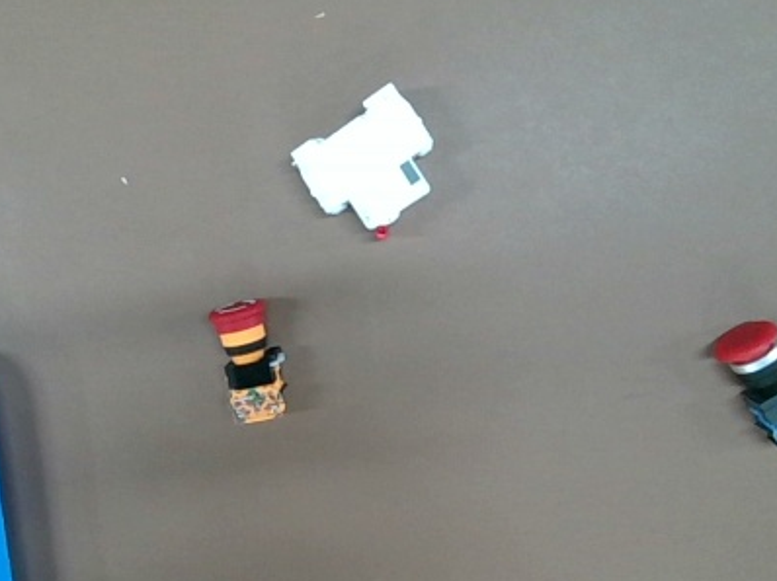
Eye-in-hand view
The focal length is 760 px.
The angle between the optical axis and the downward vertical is 7°.
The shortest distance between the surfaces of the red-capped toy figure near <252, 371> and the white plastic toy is 7.1 centimetres.
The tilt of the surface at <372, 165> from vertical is 89°.
